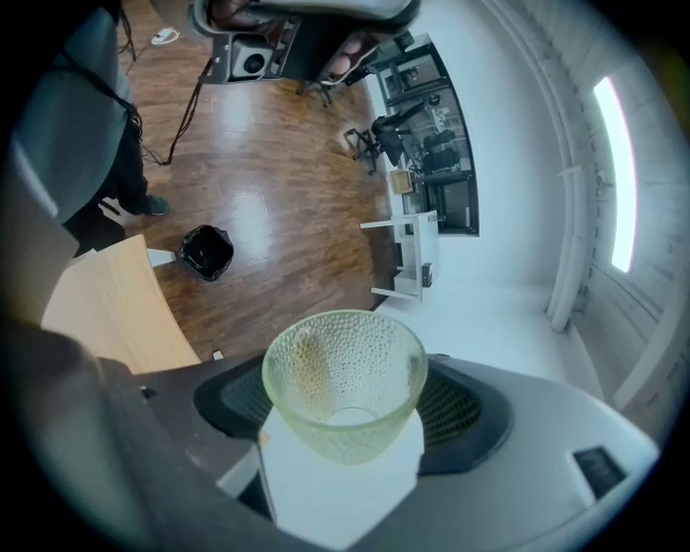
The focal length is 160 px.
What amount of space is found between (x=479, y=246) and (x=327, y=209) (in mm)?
2071

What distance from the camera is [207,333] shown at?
2.859ft

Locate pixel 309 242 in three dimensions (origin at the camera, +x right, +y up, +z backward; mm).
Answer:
(-306, 262, -1445)

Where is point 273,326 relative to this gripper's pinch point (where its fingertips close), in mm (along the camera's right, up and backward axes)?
(-564, -394, -1122)

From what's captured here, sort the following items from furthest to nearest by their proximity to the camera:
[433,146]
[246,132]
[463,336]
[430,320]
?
[433,146]
[430,320]
[463,336]
[246,132]

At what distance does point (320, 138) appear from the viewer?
141.2cm

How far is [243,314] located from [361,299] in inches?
54.55

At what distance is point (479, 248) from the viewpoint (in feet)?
6.15

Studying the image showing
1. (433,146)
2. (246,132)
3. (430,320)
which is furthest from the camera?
(433,146)

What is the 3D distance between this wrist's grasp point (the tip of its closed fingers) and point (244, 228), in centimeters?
120.9

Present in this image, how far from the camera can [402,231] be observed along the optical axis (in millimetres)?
2735

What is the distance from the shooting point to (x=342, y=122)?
159.9 cm

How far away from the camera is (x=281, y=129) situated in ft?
3.64

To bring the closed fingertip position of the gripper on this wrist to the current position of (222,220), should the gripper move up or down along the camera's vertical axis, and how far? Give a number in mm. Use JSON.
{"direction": "up", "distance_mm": 389}

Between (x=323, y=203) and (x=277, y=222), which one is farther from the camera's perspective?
(x=323, y=203)

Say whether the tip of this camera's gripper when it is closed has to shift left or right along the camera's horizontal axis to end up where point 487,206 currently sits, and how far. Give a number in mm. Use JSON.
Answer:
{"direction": "right", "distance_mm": 1893}

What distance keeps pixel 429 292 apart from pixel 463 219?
49.53 inches

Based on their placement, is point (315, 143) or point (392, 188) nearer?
point (315, 143)

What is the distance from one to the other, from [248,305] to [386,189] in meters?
2.43

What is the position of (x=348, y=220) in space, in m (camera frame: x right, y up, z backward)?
(0.055, 0.571, -1.798)

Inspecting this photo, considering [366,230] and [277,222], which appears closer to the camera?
[277,222]

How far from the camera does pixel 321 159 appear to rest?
145.4 centimetres

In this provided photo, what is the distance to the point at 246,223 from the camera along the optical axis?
103.7 cm

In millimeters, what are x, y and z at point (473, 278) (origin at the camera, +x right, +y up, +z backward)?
(1881, -111, -2007)

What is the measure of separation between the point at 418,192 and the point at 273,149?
2.34 meters

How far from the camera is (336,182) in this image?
5.335 feet

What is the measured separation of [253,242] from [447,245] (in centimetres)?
243.2
